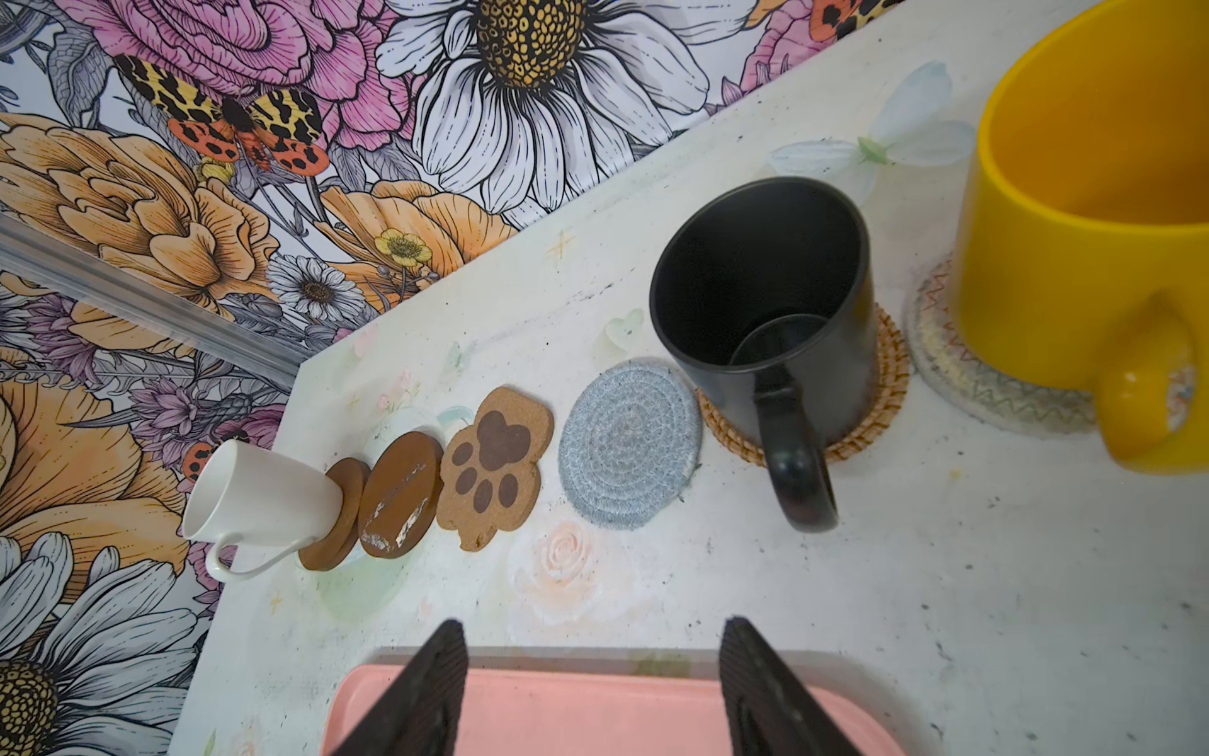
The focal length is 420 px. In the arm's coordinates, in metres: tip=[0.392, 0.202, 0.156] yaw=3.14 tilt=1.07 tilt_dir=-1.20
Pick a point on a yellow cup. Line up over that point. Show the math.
Yellow cup: pixel (1080, 297)
Where the gripper would land: (757, 639)
Gap right in the image ≈ 0.127 m
Gap up in the image ≈ 0.081 m
Image right, in the arm's axes = (cos(yaw), sin(yaw)) = (cos(3.14), sin(3.14)) = (-1.000, 0.002)
Image up, in the arm's axes = (-sin(yaw), cos(yaw)) = (-0.002, -1.000)
Move = gap right × image right + gap up × image up = 0.127 × (-1.000, 0.002) + 0.081 × (-0.002, -1.000) = (-0.127, -0.081) m
New position = tip + move = (0.392, 0.202) + (-0.127, -0.081) = (0.265, 0.121) m
Length of the move = √((-0.127)² + (-0.081)²) = 0.151 m
Lined up before the move (within 0.02 m)? 0.151 ≥ 0.02, so no
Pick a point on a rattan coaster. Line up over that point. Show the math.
Rattan coaster: pixel (891, 344)
Where the gripper would land: (757, 639)
Gap right in the image ≈ 0.091 m
Gap up in the image ≈ 0.122 m
Image right, in the arm's axes = (cos(yaw), sin(yaw)) = (cos(3.14), sin(3.14)) = (-1.000, 0.002)
Image up, in the arm's axes = (-sin(yaw), cos(yaw)) = (-0.002, -1.000)
Move = gap right × image right + gap up × image up = 0.091 × (-1.000, 0.002) + 0.122 × (-0.002, -1.000) = (-0.091, -0.122) m
New position = tip + move = (0.392, 0.202) + (-0.091, -0.122) = (0.301, 0.080) m
Length of the move = √((-0.091)² + (-0.122)²) = 0.152 m
Lined up before the move (within 0.02 m)? 0.152 ≥ 0.02, so no
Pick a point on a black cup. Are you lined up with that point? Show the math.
Black cup: pixel (762, 285)
Where the gripper would land: (757, 639)
Gap right in the image ≈ 0.044 m
Gap up in the image ≈ 0.148 m
Image right, in the arm's axes = (cos(yaw), sin(yaw)) = (cos(3.14), sin(3.14)) = (-1.000, 0.002)
Image up, in the arm's axes = (-sin(yaw), cos(yaw)) = (-0.002, -1.000)
Move = gap right × image right + gap up × image up = 0.044 × (-1.000, 0.002) + 0.148 × (-0.002, -1.000) = (-0.044, -0.148) m
New position = tip + move = (0.392, 0.202) + (-0.044, -0.148) = (0.348, 0.054) m
Length of the move = √((-0.044)² + (-0.148)²) = 0.154 m
Lined up (within 0.02 m)? 0.154 ≥ 0.02, so no
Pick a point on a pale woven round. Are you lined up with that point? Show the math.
Pale woven round: pixel (631, 431)
Where the gripper would land: (757, 639)
Gap right in the image ≈ -0.058 m
Gap up in the image ≈ 0.114 m
Image right, in the arm's axes = (cos(yaw), sin(yaw)) = (cos(3.14), sin(3.14)) = (-1.000, 0.002)
Image up, in the arm's axes = (-sin(yaw), cos(yaw)) = (-0.002, -1.000)
Move = gap right × image right + gap up × image up = -0.058 × (-1.000, 0.002) + 0.114 × (-0.002, -1.000) = (0.058, -0.114) m
New position = tip + move = (0.392, 0.202) + (0.058, -0.114) = (0.450, 0.088) m
Length of the move = √(0.058² + (-0.114)²) = 0.128 m
Lined up (within 0.02 m)? 0.128 ≥ 0.02, so no
